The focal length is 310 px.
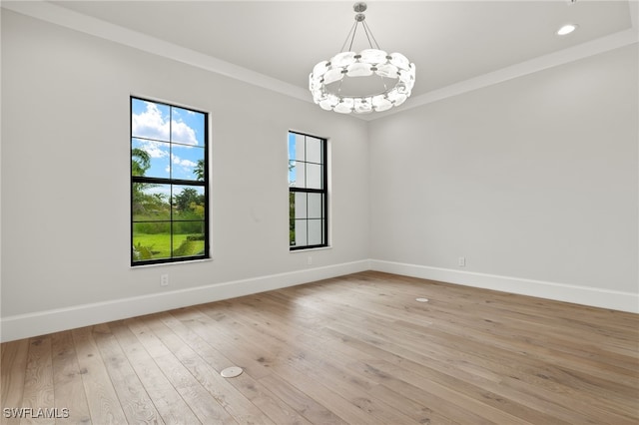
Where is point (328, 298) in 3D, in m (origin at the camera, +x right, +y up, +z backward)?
(0.11, -1.04, -3.72)

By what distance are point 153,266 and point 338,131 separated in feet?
11.1

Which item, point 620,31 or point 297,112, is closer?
point 620,31

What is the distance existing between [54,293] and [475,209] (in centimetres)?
477

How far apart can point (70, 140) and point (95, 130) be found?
0.22 m

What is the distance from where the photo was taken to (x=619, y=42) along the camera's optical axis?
3170 millimetres

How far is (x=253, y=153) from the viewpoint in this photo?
4.00m

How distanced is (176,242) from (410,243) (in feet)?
11.2

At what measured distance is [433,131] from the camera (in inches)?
184

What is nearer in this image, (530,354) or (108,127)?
(530,354)

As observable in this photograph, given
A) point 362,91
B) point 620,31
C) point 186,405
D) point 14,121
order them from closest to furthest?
point 186,405
point 14,121
point 620,31
point 362,91

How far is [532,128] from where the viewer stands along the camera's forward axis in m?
3.76

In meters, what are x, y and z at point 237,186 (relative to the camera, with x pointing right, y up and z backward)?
(-1.02, 0.33, -3.84)

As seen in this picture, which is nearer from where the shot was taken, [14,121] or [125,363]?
[125,363]

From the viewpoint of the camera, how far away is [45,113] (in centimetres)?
266

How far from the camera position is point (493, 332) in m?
2.65

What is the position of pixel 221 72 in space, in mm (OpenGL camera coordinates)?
(-1181, 1685, -3717)

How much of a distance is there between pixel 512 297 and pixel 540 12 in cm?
299

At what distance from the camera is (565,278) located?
352 cm

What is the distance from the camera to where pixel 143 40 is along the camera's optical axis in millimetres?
3135

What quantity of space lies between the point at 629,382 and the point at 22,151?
4.62 meters

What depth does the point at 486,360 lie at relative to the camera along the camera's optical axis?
2143 mm

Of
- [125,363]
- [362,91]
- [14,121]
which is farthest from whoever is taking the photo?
[362,91]
